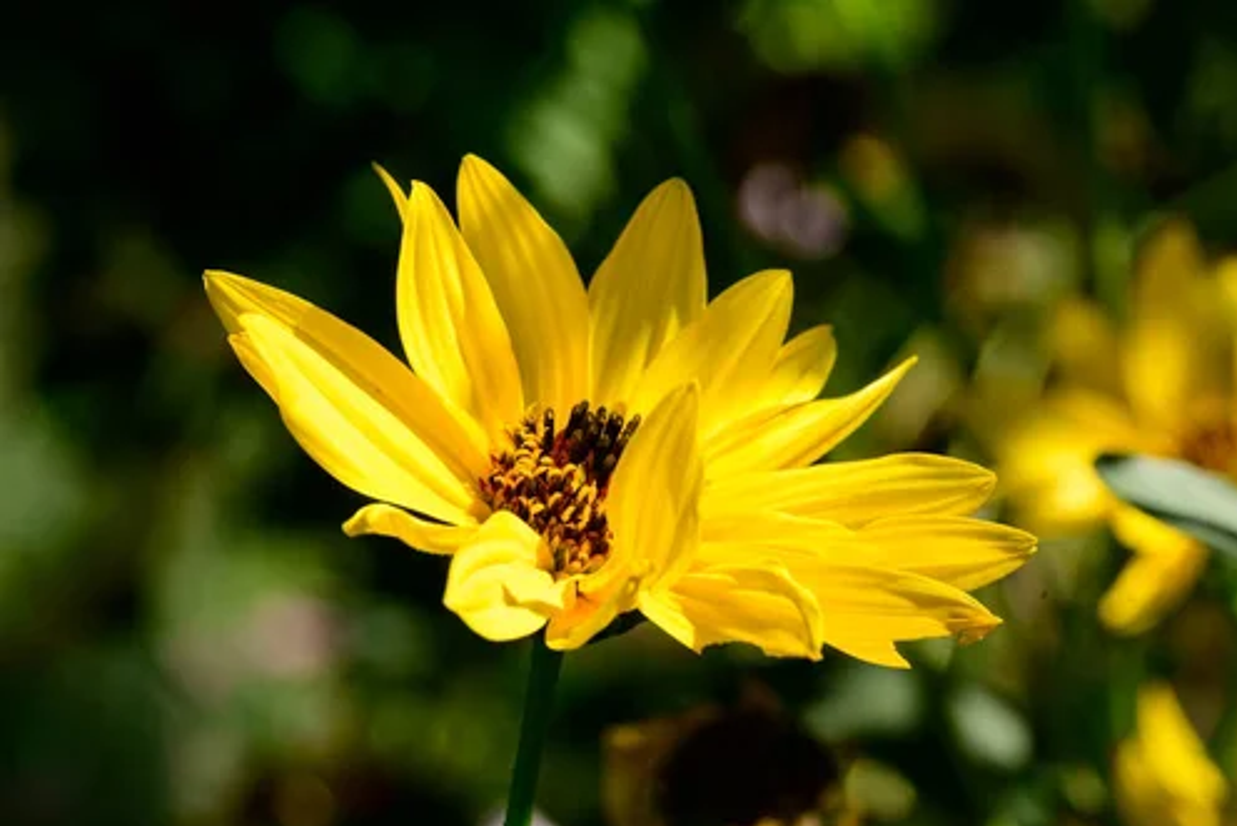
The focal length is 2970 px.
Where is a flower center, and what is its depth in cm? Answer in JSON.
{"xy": [741, 777], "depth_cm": 26.8}
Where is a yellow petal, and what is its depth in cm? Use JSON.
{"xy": [856, 490], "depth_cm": 24.2}
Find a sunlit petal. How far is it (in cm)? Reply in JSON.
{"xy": [527, 283], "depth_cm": 25.2}
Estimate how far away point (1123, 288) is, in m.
0.37
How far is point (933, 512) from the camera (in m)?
0.24
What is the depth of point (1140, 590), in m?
0.32
